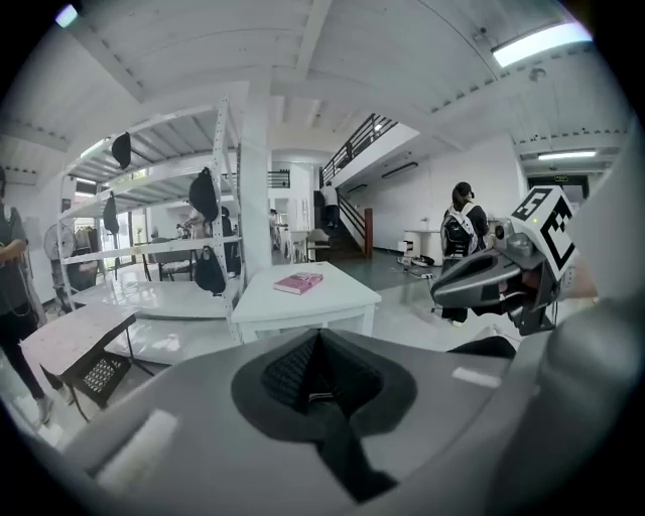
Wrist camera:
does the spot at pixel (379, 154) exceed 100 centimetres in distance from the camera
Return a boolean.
true
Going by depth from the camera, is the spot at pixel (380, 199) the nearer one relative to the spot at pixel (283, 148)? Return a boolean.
true
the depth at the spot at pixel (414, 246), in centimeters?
337 centimetres
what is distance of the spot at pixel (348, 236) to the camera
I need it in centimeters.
462 centimetres
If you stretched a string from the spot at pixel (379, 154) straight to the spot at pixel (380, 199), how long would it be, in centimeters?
201 centimetres
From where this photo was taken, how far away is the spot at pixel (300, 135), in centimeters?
569 centimetres
